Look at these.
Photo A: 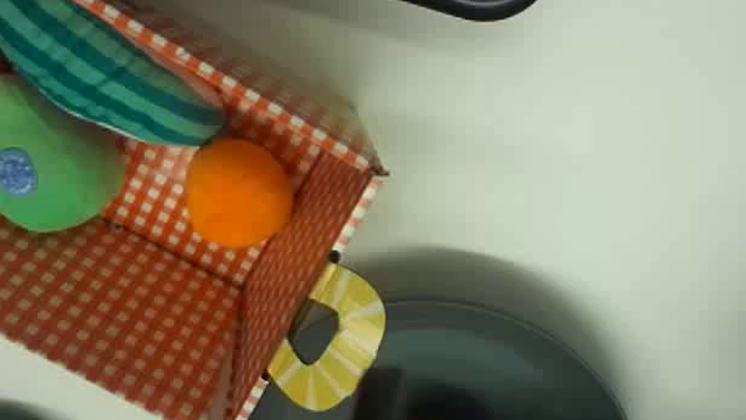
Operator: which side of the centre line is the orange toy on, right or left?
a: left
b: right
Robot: a
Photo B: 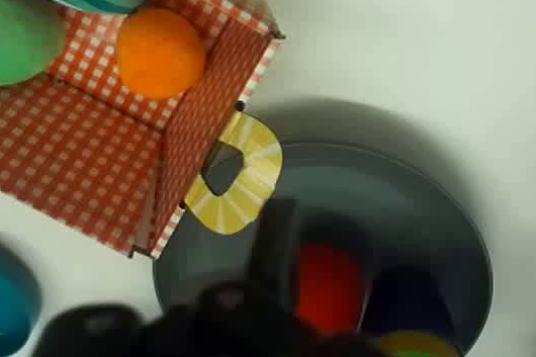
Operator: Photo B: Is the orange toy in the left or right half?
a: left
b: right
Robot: a
